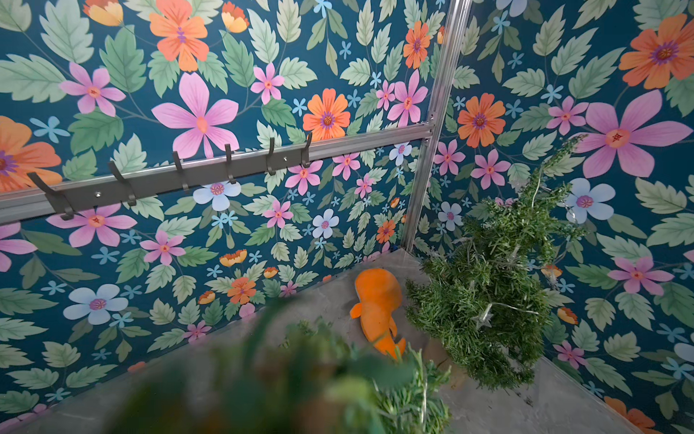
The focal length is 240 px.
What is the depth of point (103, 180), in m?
0.360
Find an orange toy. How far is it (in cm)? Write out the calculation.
Position in the image: (377, 285)
Edge pixels: (351, 309), (391, 313)
Size in pixels = √((391 - 351)² + (313 - 309)²) = 40 px
Actual size ≈ 10.2 cm
Depth = focal length × actual size / size in pixels = 240 × 10.2 / 40 = 61.2 cm
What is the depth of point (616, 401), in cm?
53.3
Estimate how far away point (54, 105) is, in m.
0.318
